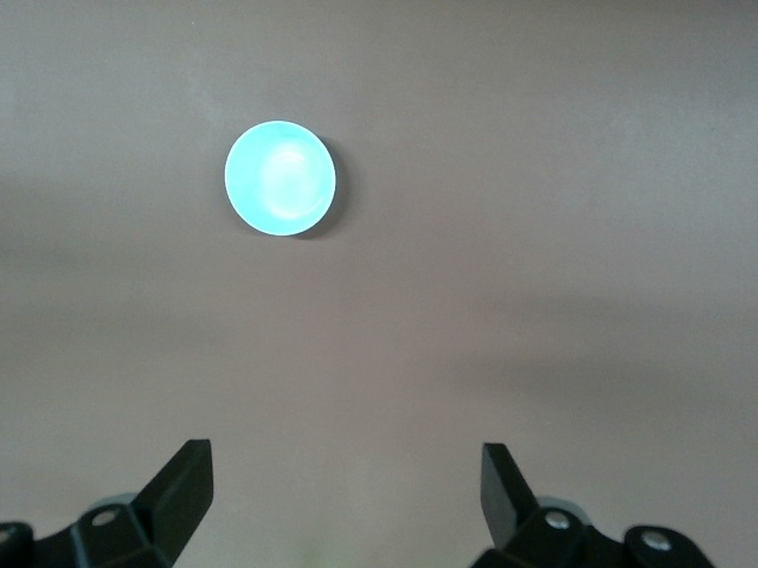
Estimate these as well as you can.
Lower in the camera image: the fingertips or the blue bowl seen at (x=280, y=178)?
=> the fingertips
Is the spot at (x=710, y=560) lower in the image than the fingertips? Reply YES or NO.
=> YES
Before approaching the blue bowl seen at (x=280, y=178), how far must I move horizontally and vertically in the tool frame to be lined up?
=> left by 10.3 cm and up by 14.1 cm
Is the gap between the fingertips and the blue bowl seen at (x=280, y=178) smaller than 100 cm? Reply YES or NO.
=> YES
